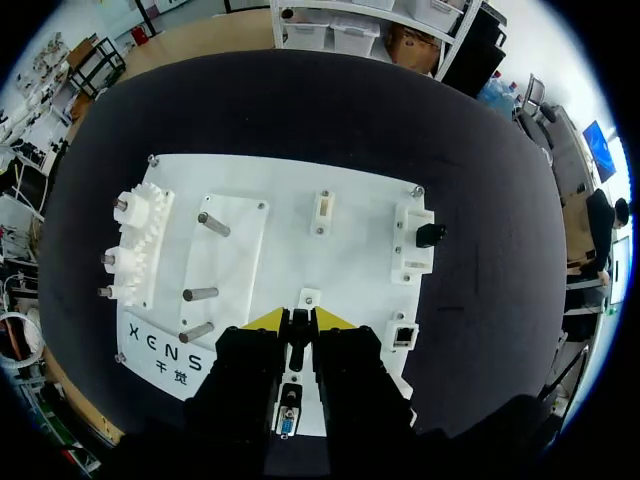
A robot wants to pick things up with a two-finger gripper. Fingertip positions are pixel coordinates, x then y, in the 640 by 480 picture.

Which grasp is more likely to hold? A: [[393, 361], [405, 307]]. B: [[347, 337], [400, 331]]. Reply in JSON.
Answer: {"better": "A", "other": "finger_hits_object"}

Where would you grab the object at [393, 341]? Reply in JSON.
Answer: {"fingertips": [[373, 336], [421, 331]]}

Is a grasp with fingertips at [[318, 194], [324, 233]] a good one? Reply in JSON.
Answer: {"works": true}

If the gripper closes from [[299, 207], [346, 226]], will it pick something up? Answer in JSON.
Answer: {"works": true}

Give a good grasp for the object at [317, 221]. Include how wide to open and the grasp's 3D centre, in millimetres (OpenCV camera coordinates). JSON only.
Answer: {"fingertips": [[298, 213], [344, 215]], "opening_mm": 37, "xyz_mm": [11, -16, 170]}

